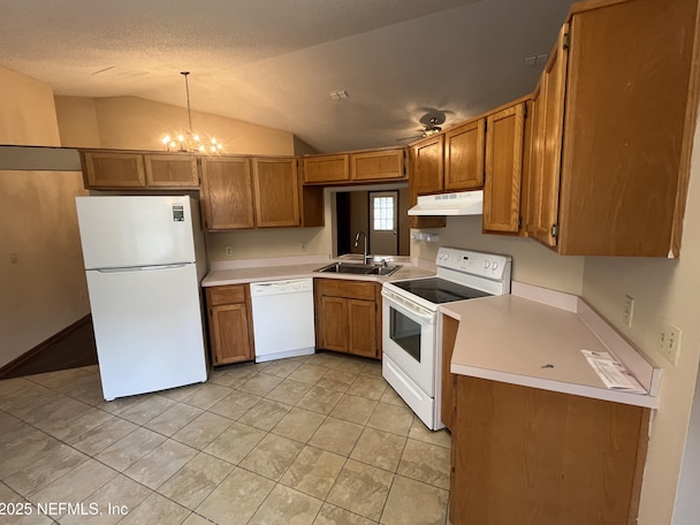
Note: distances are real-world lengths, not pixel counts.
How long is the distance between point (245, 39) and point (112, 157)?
64.7 inches

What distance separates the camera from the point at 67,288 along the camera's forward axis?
4.14 metres

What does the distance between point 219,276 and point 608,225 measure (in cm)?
308

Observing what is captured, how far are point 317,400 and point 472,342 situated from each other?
5.25ft

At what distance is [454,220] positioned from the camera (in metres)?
2.78

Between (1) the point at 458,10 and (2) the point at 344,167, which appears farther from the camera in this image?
(2) the point at 344,167

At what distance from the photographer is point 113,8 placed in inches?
80.2

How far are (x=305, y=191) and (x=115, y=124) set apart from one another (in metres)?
3.39

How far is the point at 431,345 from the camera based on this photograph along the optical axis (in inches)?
80.7

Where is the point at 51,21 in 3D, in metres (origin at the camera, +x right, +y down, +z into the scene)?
(-2.11, -1.71, 2.18)

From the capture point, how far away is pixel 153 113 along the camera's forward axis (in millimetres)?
4644

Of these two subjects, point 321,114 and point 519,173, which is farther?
point 321,114

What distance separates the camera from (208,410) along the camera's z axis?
8.17ft

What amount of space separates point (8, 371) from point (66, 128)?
3204 millimetres

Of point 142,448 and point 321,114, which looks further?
point 321,114

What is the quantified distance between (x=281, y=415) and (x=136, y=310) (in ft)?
4.89

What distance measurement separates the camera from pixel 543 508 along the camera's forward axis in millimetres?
1231

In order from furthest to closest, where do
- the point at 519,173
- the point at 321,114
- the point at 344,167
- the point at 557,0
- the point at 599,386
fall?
the point at 321,114, the point at 344,167, the point at 557,0, the point at 519,173, the point at 599,386

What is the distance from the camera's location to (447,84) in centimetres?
316

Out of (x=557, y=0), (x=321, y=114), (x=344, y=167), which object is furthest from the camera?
(x=321, y=114)

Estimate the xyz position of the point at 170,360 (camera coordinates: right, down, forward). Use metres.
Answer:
(-1.57, 0.87, 2.74)

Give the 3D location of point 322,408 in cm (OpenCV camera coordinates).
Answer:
(-21, 116, 247)

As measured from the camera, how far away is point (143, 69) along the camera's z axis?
10.4 ft
